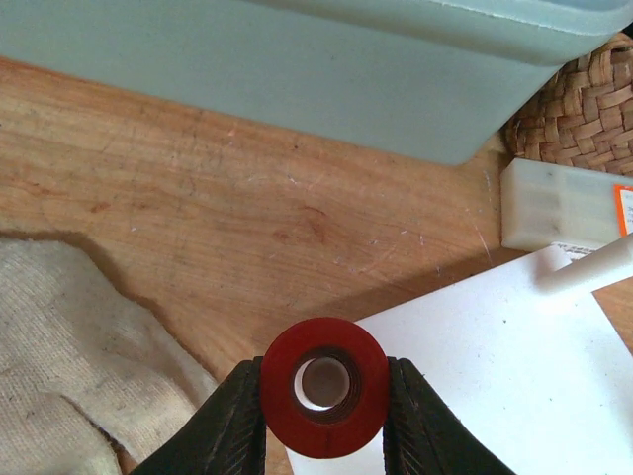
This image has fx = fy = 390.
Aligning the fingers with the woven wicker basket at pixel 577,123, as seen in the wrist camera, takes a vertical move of 4.4 centimeters up.
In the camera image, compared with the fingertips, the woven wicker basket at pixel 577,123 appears higher.
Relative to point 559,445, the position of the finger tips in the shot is higher.
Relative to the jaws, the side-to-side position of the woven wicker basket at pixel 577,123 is 12.1 centimeters right.
